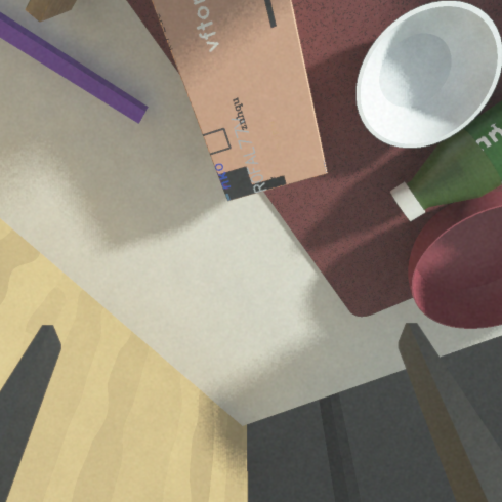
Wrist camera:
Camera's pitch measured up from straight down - 36 deg
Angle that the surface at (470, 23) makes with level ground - 58 deg
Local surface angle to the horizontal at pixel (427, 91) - 0 deg
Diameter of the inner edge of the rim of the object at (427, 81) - 8.9 centimetres
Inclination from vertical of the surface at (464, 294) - 30 deg
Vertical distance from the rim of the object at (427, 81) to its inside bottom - 2.6 centimetres
